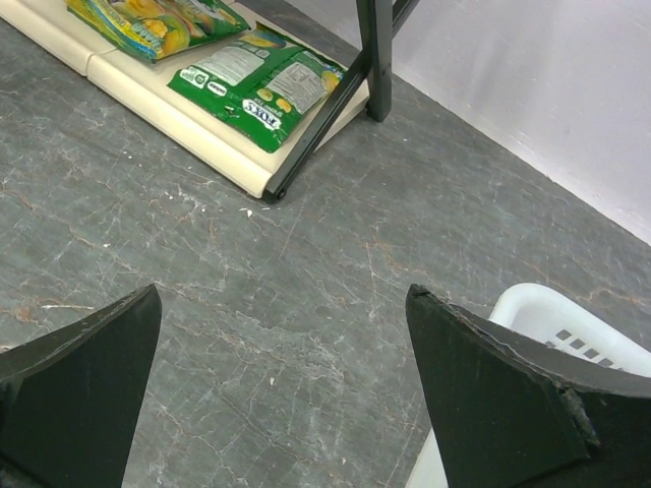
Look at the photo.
1. Are the camera and the point at x=622, y=308 separated by more than 200 millimetres? Return a boolean.
True
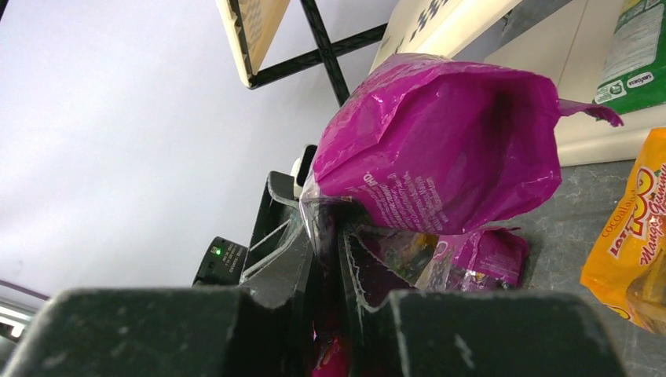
2. Are the camera and the bag at pixel x=440, y=141 separated by more than 200 millimetres? Return a boolean.
False
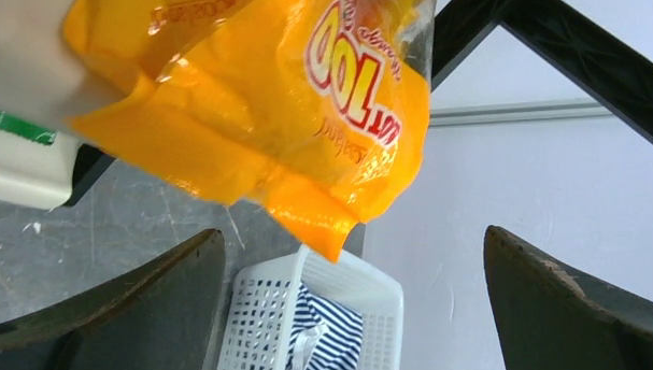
3. Are the camera and the orange bag at pixel x=260, y=61 separated by more than 220 millimetres? Return a boolean.
False
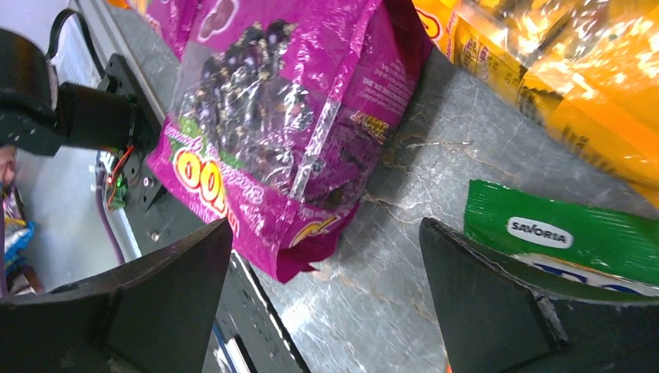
4. Are the camera and the green bag at pixel x=559, y=234 separated by more than 80 millimetres? Return a boolean.
True
